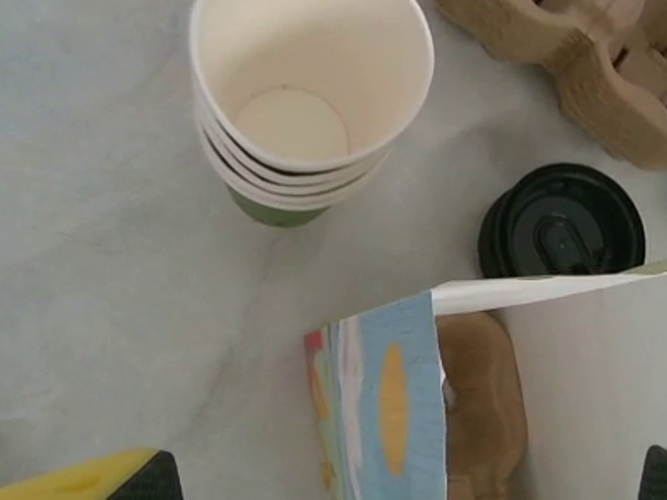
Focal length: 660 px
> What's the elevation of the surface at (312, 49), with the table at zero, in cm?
Approximately 14.2 cm
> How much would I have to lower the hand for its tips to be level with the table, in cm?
Approximately 29.7 cm
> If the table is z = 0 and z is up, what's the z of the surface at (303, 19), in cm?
Approximately 15.3 cm
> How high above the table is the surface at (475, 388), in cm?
Approximately 3.0 cm
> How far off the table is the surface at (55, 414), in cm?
Approximately 0.0 cm
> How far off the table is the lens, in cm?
Approximately 39.2 cm
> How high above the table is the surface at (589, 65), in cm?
Approximately 7.7 cm
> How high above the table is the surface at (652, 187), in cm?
Approximately 0.0 cm
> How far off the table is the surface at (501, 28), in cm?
Approximately 6.7 cm
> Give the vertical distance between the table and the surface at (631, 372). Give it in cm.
Approximately 16.1 cm
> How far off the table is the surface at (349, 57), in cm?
Approximately 14.7 cm
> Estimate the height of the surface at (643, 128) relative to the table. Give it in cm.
Approximately 8.0 cm
